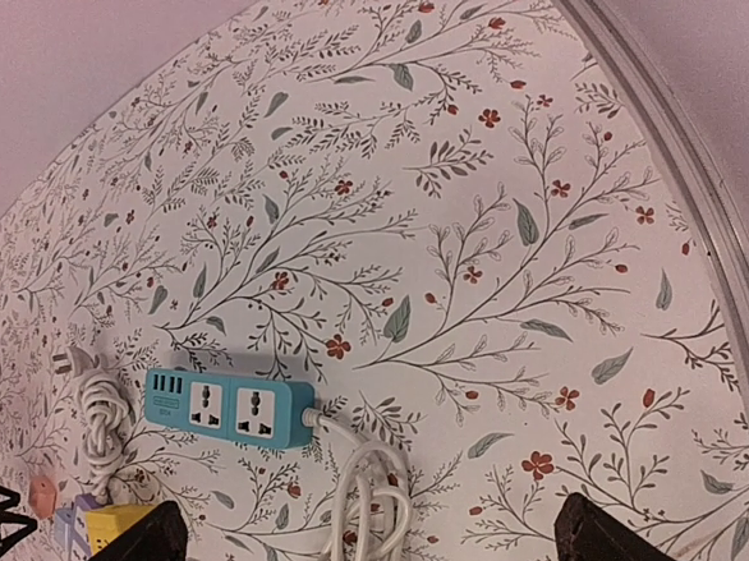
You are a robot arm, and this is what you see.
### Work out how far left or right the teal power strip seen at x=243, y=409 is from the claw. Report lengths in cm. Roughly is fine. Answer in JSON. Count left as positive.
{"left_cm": 9}

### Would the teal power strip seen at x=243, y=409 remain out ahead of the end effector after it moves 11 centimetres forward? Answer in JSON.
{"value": true}

